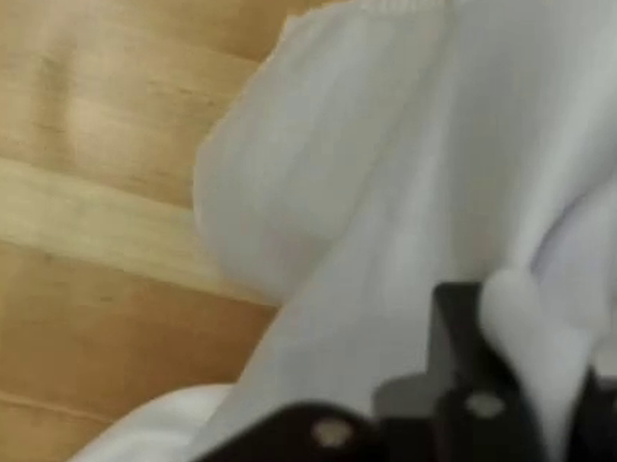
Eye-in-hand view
Report the depth value at pixel x=512, y=426. Answer in centimetres.
Around 12.2 cm
Distance from camera to pixel x=6, y=48: does it exceed 70 cm? Reply YES or NO.
NO
How far apart are pixel x=13, y=442 and pixel x=441, y=265 in real space, point to point? Answer in centimetres.
Around 23.4 cm
distance camera pixel x=441, y=265
Answer in centimetres.
Around 17.7 cm
Which is farther from the spot the photo was taken from, pixel x=211, y=60 or pixel x=578, y=381?
Pixel x=211, y=60
Roughly how far is pixel x=130, y=362 from pixel x=578, y=381 in the actual scene? Answer in centimetres.
Around 24.8 cm
